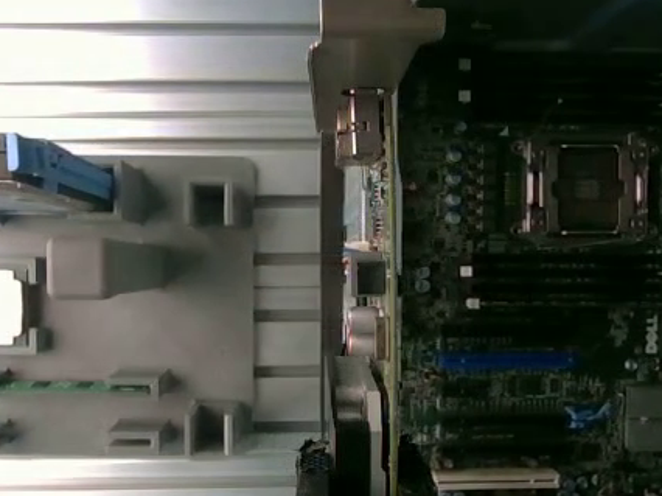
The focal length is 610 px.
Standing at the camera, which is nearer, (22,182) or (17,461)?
(22,182)

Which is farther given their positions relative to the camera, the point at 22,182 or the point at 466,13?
the point at 466,13

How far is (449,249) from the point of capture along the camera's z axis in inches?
16.34

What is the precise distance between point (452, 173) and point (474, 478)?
20.6 centimetres

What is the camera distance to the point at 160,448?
40.0 cm

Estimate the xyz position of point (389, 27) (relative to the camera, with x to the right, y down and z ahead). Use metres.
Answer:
(0.012, -0.045, 0.129)

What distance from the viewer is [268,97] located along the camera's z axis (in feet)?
1.423

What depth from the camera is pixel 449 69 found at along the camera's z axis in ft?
1.349

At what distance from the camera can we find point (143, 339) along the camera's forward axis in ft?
1.386

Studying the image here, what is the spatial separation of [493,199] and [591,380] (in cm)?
14.3

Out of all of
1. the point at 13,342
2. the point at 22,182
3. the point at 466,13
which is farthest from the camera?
the point at 13,342

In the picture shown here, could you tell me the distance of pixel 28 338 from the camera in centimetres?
40.8

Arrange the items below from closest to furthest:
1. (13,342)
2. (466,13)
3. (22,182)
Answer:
(22,182), (466,13), (13,342)

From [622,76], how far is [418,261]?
0.186 metres

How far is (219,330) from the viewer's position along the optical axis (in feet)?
1.393

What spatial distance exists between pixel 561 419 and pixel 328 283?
0.613 ft

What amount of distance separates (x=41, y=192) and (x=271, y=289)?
0.567ft

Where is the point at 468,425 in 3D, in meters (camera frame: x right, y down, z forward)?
(0.095, 0.122, 0.414)

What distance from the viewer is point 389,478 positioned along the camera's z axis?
0.431 feet

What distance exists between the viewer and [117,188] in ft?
1.267

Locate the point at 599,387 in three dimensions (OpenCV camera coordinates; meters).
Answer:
(0.186, 0.097, 0.417)

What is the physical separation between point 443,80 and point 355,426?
0.324 m

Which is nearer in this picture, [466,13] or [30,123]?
[466,13]
